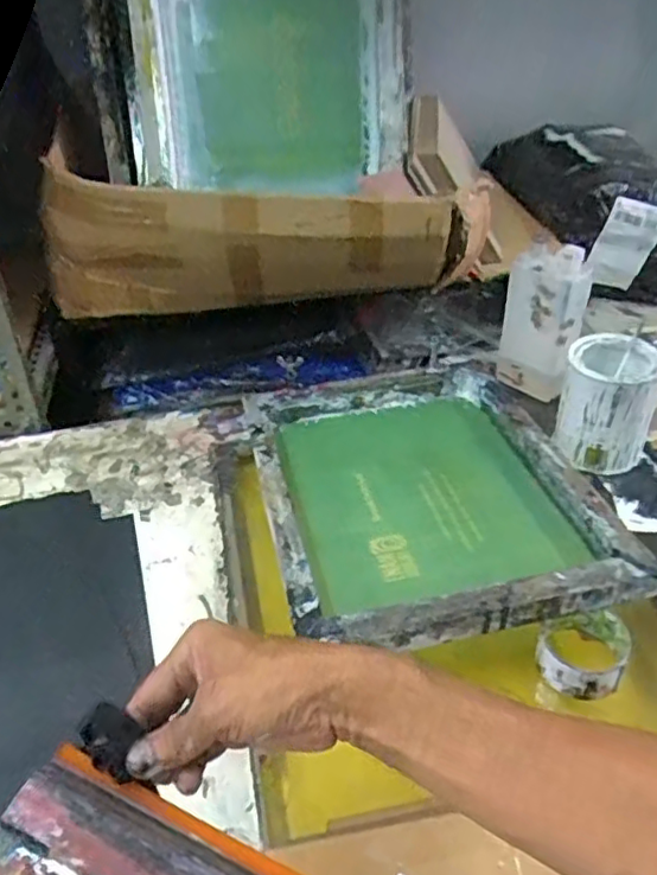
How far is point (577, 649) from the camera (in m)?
0.658
